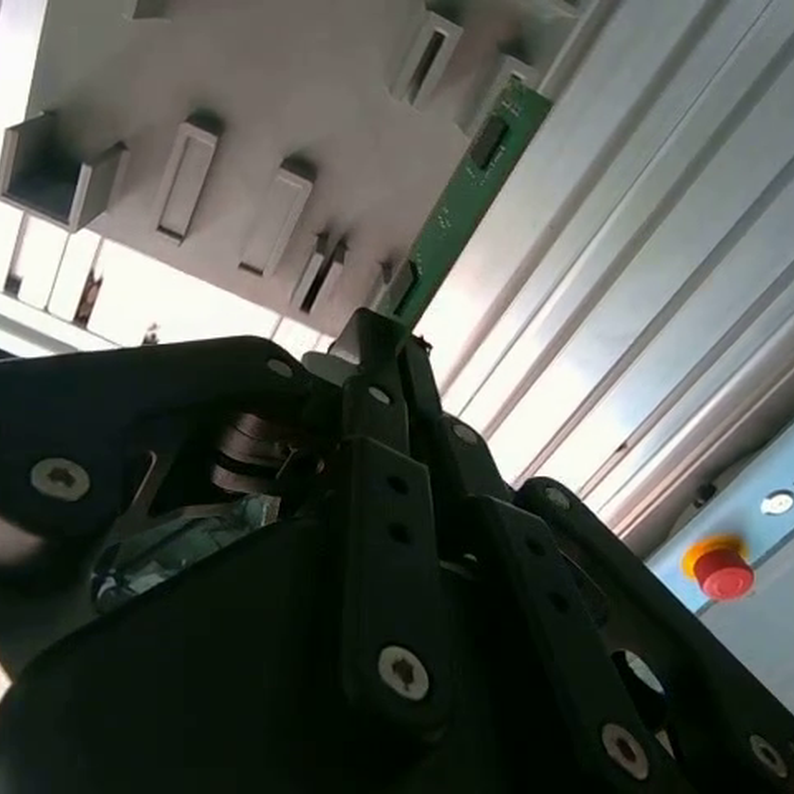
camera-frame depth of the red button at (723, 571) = 36.3 centimeters
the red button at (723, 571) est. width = 2.8 centimeters
